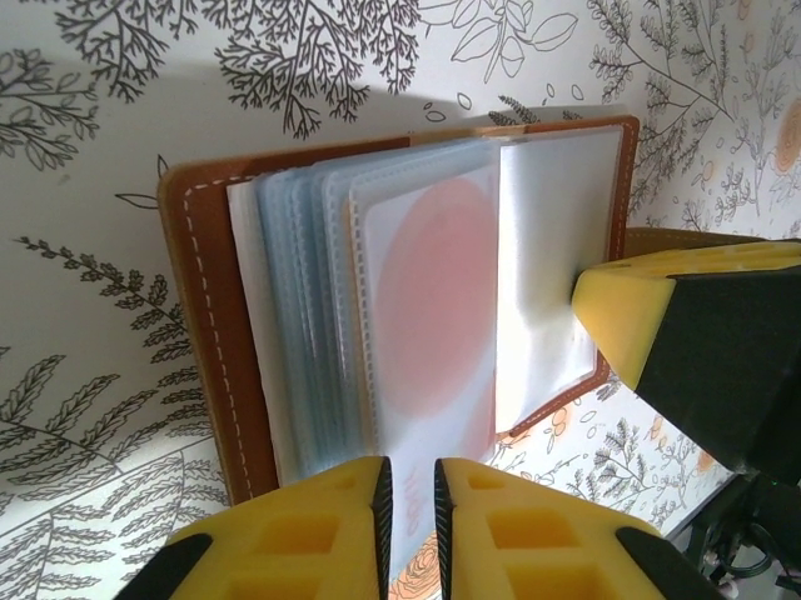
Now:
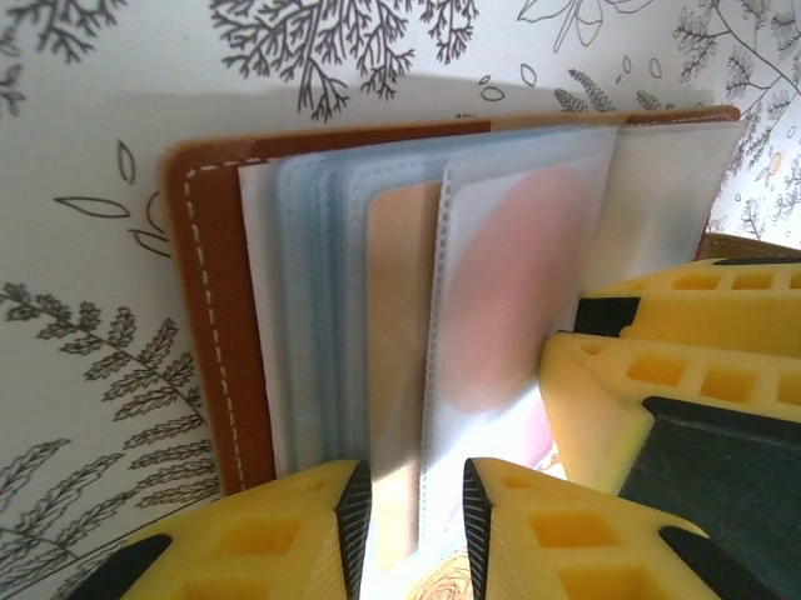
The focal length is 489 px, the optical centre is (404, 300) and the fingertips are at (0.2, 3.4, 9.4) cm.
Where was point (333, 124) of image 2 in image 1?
[306, 143]
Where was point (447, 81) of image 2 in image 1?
[397, 108]
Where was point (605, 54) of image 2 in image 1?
[529, 83]
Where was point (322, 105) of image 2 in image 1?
[301, 128]
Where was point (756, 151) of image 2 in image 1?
[687, 160]
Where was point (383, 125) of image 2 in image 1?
[338, 143]
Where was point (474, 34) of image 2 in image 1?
[417, 72]
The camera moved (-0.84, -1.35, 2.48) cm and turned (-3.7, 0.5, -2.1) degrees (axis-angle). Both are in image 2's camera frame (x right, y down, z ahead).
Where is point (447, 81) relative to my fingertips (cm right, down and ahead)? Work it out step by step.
Match in image 1: (397, 108)
Lens distortion: small
Without the rotation = (397, 108) rotated by (3.7, -0.5, 2.1) degrees = (400, 70)
Disparity in x = 400 − 447 = -47 px
Pixels from centre = 400 − 404 = -4 px
Depth = (focal length × move right − pixels from centre × move ahead) ÷ disparity = (489 × (-0.84) − (-4) × 2.48) ÷ (-47) = (-410.76 − (-9.92)) ÷ (-47) = -400.84 ÷ (-47) = 8.5 cm
Right of the camera = (x − centre x) × depth ÷ focal length = (447 − 404) × 8.5 ÷ 489 = 0.7 cm
Down from the camera = (y − centre y) × depth ÷ focal length = (81 − 300) × 8.5 ÷ 489 = -3.8 cm
From the fingertips = (right, down, depth) − fingertips = (0.7, -3.8, 8.5) − (0.2, 3.4, 9.4) = (0.5, -7.2, -0.9) cm
Between the fingers? no
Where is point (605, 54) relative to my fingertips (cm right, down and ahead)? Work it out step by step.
Match in image 1: (529, 83)
Lens distortion: small
Without the rotation = (529, 83) rotated by (3.7, -0.5, 2.1) degrees = (537, 49)
Disparity in x = 537 − 605 = -68 px
Pixels from centre = 537 − 404 = 133 px
Depth = (focal length × move right − pixels from centre × move ahead) ÷ disparity = (489 × (-0.84) − 133 × 2.48) ÷ (-68) = (-410.76 − 329.84) ÷ (-68) = -740.6 ÷ (-68) = 10.9 cm
Right of the camera = (x − centre x) × depth ÷ focal length = (605 − 404) × 10.9 ÷ 489 = 4.5 cm
Down from the camera = (y − centre y) × depth ÷ focal length = (54 − 300) × 10.9 ÷ 489 = -5.5 cm
From the fingertips = (right, down, depth) − fingertips = (4.5, -5.5, 10.9) − (0.2, 3.4, 9.4) = (4.3, -8.9, 1.5) cm
Between the fingers? no
